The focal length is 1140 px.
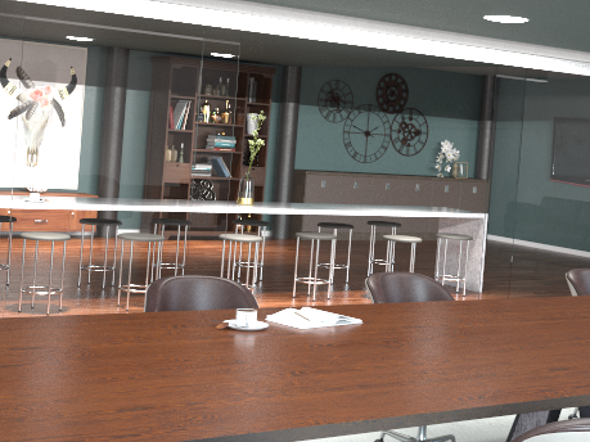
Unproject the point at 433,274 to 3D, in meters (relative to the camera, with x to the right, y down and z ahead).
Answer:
(1.36, 0.52, 11.15)

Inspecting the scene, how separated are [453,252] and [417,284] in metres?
5.56

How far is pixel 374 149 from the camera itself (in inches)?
570

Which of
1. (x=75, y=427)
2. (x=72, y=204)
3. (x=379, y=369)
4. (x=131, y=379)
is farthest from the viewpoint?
(x=72, y=204)

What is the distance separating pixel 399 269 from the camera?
37.3 ft

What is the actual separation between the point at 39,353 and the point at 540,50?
546cm

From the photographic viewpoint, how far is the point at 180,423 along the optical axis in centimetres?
248

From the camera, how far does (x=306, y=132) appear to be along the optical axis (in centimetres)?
1389

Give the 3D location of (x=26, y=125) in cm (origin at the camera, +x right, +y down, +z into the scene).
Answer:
(-137, -49, 593)

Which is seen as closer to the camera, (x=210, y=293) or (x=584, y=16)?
(x=210, y=293)

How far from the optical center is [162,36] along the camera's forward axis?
20.6 ft

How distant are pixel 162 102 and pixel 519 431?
316 cm

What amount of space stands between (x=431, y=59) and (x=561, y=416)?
502cm

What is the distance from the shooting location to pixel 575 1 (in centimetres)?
521

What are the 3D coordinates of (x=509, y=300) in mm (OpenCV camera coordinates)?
(883, 325, 4672)

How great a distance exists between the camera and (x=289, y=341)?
3.47 m

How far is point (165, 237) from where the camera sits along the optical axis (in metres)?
6.44

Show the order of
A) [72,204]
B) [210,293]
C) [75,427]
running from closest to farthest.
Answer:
[75,427] → [210,293] → [72,204]

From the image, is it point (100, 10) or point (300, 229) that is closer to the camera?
point (100, 10)

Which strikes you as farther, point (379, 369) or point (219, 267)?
point (219, 267)

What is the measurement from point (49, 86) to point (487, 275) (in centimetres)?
337

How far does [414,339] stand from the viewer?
143 inches

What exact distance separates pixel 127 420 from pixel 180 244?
404 cm
